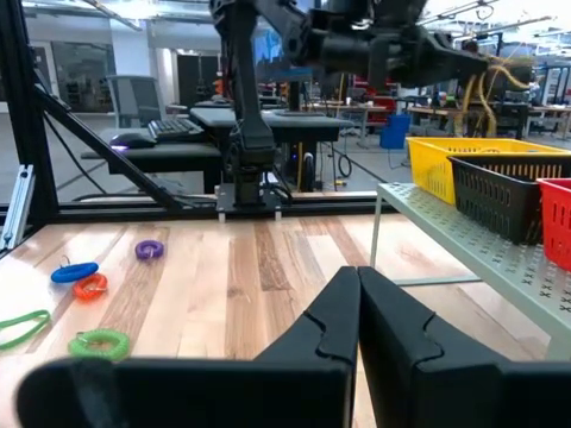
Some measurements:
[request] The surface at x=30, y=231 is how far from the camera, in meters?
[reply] 0.700
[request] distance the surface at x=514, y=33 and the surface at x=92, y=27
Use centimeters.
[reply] 480.5
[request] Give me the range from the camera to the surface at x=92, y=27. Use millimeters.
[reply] 4362
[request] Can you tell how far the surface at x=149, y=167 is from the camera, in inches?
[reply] 43.5
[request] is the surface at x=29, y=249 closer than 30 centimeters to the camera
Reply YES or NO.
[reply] NO
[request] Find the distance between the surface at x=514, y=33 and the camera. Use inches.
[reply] 171.2
